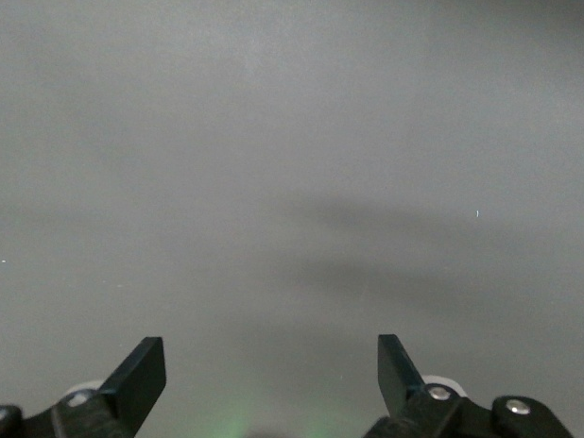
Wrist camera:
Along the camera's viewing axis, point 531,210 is 50.5 centimeters out.
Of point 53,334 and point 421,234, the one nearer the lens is point 421,234.
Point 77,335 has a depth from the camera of 61.8 centimeters.
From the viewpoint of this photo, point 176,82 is 49.0 centimeters away.
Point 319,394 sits 61.9 centimeters from the camera.
